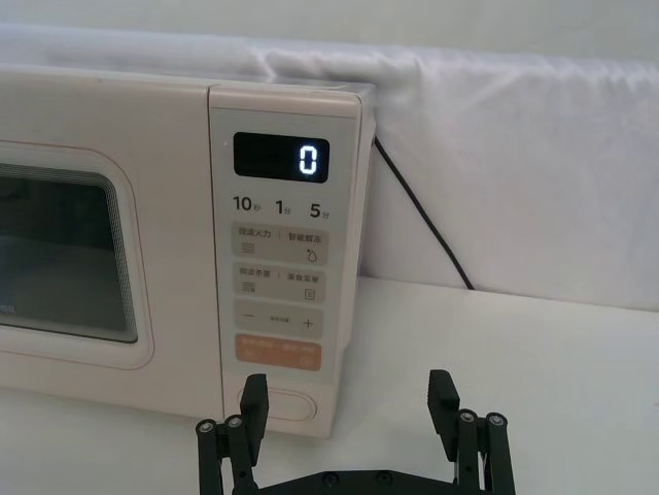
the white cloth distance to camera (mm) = 489
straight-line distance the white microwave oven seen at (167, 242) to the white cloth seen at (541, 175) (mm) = 437
